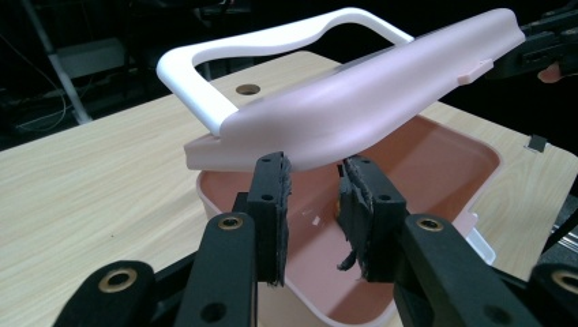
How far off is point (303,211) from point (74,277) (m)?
The segment joining point (74,277) and point (303,211) has a length of 0.245 m.
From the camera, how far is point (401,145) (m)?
The distance from the camera to point (401,145) comes out to 0.323 m.
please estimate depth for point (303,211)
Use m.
The distance from the camera to point (303,211) comes out to 0.353 m.
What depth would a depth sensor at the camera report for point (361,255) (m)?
From the viewpoint of this photo, point (361,255) is 0.079 m away.
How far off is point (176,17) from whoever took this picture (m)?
The range from the camera to point (176,17) is 1.403 m.
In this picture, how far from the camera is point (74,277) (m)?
The photo places point (74,277) at a depth of 0.291 m.
